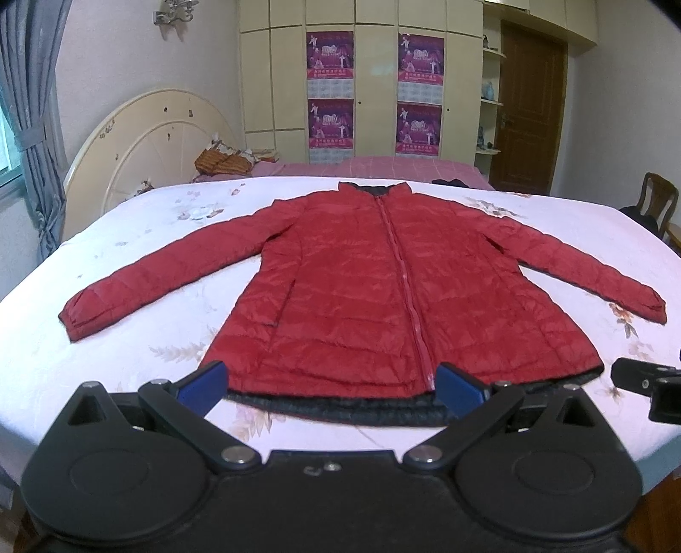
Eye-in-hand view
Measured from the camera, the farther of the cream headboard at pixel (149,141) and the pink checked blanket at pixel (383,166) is the pink checked blanket.
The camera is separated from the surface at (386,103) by 7 ft.
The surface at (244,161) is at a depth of 6 ft.
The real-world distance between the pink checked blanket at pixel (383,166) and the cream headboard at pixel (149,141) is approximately 5 ft.
